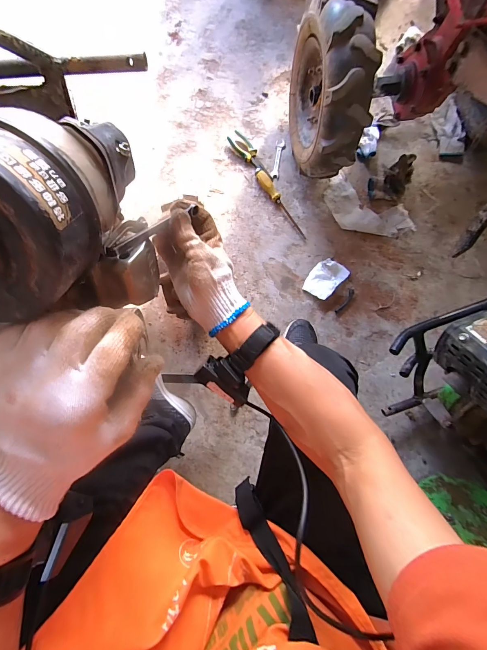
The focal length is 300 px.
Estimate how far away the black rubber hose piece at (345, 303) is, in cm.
106.3
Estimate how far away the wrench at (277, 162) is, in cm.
111.8
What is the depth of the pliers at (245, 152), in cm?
110.2
